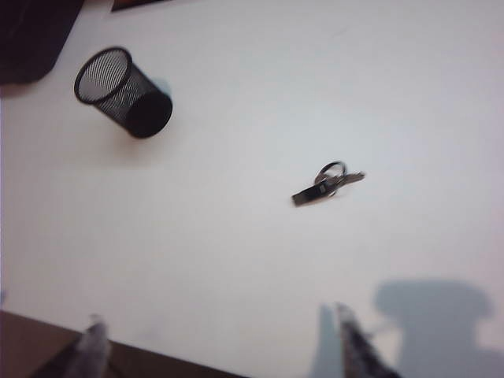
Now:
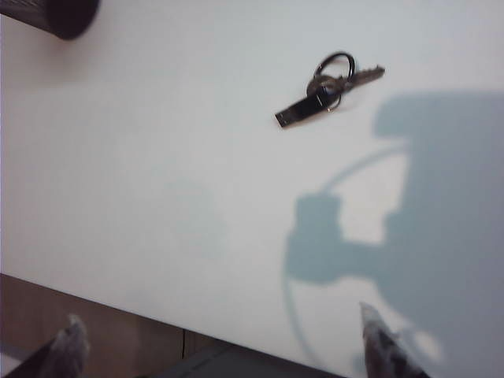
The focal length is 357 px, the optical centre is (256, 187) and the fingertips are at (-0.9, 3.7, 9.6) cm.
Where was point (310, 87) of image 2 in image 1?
[316, 180]
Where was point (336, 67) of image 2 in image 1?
[334, 170]
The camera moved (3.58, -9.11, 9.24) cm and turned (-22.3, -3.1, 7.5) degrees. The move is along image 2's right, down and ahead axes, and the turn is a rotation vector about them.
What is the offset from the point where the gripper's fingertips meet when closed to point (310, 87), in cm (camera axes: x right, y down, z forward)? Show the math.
Same point in image 1: (316, 180)
Lens distortion: small
Corrected for the turn = (316, 180) rotated by (22.3, 3.1, -7.5) degrees = (332, 21)
Parallax in y = 21 - 87 = -66 px
Pixels from centre = 21 - 187 = -166 px
Depth = (focal length * move down - pixels from centre * move ahead) / parallax = (357 * (-9.11) - (-166) * 9.24) / (-66) = (-3252.27 - (-1533.84)) / (-66) = -1718.43 / (-66) = 26.0 cm
Right of the camera = (x - centre x) * depth / focal length = (310 - 256) * 26.0 / 357 = 3.9 cm
Down from the camera = (y - centre y) * depth / focal length = (87 - 187) * 26.0 / 357 = -7.3 cm
From the fingertips = (right, down, depth) - fingertips = (3.9, -7.3, 26.0) - (-0.9, 3.7, 9.6) = (4.8, -11.0, 16.4) cm
Would the fingertips close on that exact spot? no
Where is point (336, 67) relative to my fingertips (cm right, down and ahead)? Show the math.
Same point in image 1: (334, 170)
Lens distortion: small
Corrected for the turn = (334, 170) rotated by (22.3, 3.1, -7.5) degrees = (351, 6)
Parallax in y = 6 - 67 = -61 px
Pixels from centre = 6 - 187 = -181 px
Depth = (focal length * move down - pixels from centre * move ahead) / parallax = (357 * (-9.11) - (-181) * 9.24) / (-61) = (-3252.27 - (-1672.44)) / (-61) = -1579.83 / (-61) = 25.9 cm
Right of the camera = (x - centre x) * depth / focal length = (336 - 256) * 25.9 / 357 = 5.8 cm
Down from the camera = (y - centre y) * depth / focal length = (67 - 187) * 25.9 / 357 = -8.7 cm
From the fingertips = (right, down, depth) - fingertips = (5.8, -8.7, 25.9) - (-0.9, 3.7, 9.6) = (6.7, -12.4, 16.3) cm
Would the fingertips close on that exact spot? no
